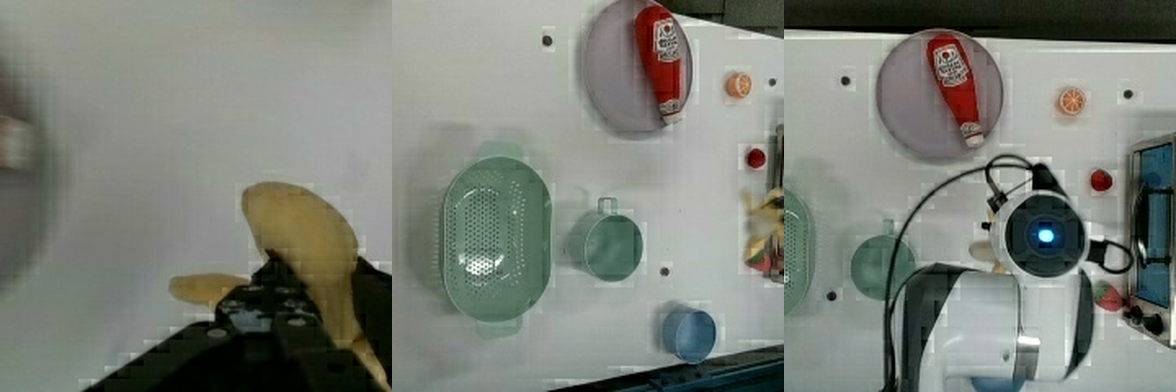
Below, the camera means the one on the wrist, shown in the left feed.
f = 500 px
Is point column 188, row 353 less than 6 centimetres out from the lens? no
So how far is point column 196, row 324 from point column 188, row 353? The vector from point column 196, row 324 to point column 188, row 353 has a length of 1.2 centimetres.
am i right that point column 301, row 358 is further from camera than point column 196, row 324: no
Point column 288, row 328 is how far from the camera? The camera is separated from point column 288, row 328 by 10.8 centimetres.
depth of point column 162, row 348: The depth at point column 162, row 348 is 10.4 centimetres.
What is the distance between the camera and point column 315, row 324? The distance from the camera to point column 315, row 324 is 11.4 centimetres.
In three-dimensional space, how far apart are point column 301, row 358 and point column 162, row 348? The direct distance between point column 301, row 358 and point column 162, row 348 works out to 3.0 centimetres.
